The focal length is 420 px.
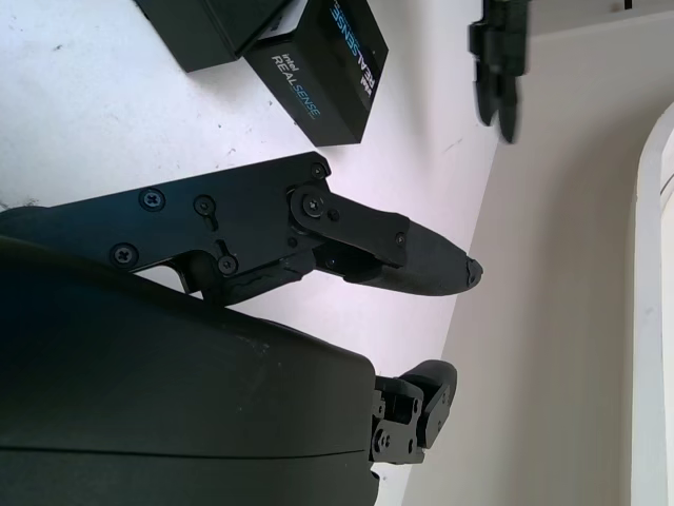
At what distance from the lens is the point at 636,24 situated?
101.5cm

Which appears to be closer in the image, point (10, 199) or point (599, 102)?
point (10, 199)

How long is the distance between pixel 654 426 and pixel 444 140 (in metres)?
0.47

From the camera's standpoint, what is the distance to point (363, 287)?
400 mm

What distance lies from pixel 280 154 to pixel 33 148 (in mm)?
148

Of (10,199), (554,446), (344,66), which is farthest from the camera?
(554,446)

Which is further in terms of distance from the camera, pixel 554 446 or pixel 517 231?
pixel 517 231

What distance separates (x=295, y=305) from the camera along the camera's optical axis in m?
0.31

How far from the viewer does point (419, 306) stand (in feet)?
1.74

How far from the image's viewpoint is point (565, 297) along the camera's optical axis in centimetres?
79.1

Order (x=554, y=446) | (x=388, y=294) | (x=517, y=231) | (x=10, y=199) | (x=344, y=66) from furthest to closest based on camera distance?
(x=517, y=231)
(x=554, y=446)
(x=388, y=294)
(x=344, y=66)
(x=10, y=199)

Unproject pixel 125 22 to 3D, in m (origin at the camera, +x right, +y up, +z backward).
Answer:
(-0.099, 0.104, -0.184)

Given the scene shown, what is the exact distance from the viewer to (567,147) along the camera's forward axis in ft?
3.08

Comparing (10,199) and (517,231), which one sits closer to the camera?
(10,199)

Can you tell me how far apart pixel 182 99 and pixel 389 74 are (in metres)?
0.25

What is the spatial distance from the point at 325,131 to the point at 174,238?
0.24 m

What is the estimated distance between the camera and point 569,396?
707mm

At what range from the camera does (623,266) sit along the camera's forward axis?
2.547 ft

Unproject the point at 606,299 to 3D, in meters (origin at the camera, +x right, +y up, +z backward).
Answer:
(0.481, -0.085, -0.760)

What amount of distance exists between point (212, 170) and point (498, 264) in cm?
74.9

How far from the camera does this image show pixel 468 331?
2.691 feet

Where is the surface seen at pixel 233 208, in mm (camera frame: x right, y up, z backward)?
(-22, 9, -80)

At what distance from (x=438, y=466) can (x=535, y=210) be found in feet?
1.84
